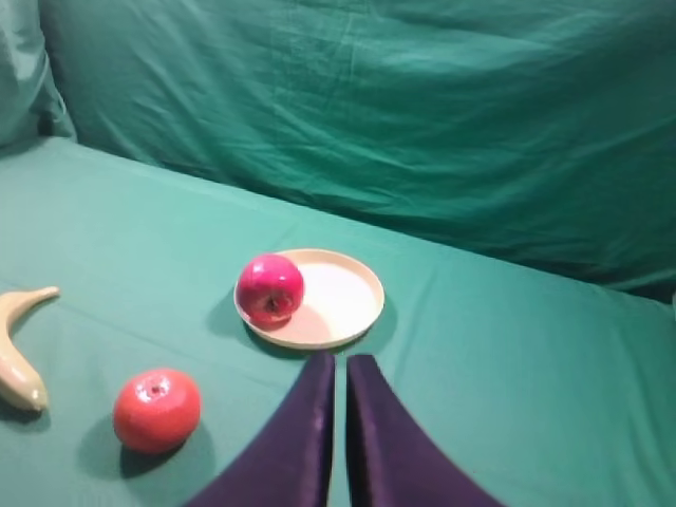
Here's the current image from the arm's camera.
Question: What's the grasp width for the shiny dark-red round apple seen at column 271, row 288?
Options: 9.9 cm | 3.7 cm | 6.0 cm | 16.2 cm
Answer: 6.0 cm

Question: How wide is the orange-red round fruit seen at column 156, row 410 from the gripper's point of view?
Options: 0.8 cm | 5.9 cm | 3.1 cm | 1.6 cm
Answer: 5.9 cm

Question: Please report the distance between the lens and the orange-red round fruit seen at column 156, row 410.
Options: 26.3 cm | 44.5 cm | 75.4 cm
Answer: 44.5 cm

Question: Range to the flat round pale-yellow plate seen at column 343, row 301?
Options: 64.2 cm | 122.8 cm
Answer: 64.2 cm

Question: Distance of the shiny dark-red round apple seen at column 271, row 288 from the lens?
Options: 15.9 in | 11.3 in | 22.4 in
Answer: 22.4 in

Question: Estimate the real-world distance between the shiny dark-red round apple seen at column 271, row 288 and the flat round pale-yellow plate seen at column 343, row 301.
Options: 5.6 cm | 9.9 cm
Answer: 9.9 cm

